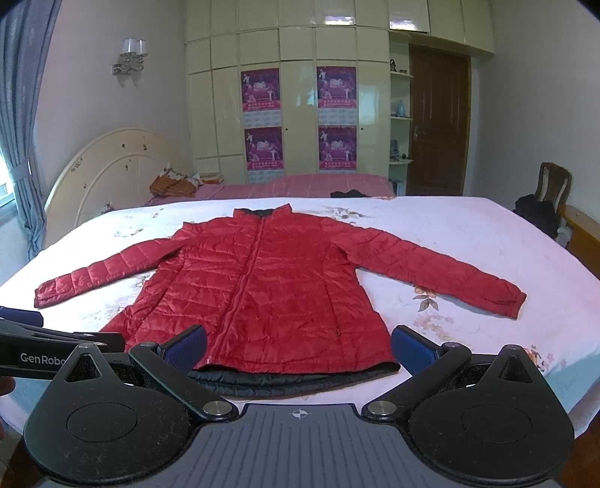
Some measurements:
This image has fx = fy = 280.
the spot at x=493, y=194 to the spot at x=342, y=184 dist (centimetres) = 202.9
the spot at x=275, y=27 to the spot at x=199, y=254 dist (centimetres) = 265.3
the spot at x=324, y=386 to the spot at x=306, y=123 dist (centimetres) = 268.4
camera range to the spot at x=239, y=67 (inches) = 87.8
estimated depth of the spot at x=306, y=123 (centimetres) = 253.7
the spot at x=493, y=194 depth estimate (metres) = 2.671
